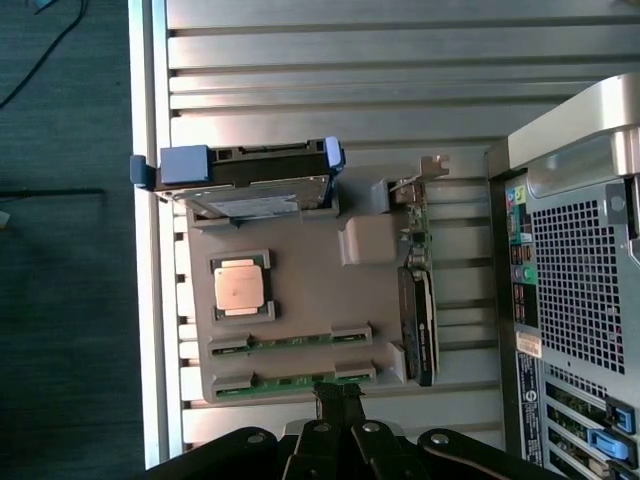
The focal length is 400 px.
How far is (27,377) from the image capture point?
1.187 meters

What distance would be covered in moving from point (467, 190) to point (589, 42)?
0.656ft

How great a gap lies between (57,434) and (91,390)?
16.6cm

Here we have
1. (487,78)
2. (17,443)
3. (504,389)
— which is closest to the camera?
(504,389)

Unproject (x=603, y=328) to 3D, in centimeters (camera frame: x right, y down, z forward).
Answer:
(18.7, 5.5, 25.6)

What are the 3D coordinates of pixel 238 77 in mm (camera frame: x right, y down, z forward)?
(-79, -164, 385)

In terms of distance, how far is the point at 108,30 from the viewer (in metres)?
1.257

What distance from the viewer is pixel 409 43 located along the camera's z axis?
391 millimetres

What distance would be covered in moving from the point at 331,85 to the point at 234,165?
0.207 meters

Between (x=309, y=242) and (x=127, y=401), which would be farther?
(x=127, y=401)

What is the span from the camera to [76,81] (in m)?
1.248

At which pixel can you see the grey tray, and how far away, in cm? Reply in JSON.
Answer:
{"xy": [300, 290], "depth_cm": 36.9}

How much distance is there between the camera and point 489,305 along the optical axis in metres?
0.380

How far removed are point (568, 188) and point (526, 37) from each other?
0.676 feet

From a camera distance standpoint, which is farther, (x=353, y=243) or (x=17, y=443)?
(x=17, y=443)

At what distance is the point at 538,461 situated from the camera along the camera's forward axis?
1.183 feet

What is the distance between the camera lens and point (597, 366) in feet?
0.855

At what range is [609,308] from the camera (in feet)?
0.823
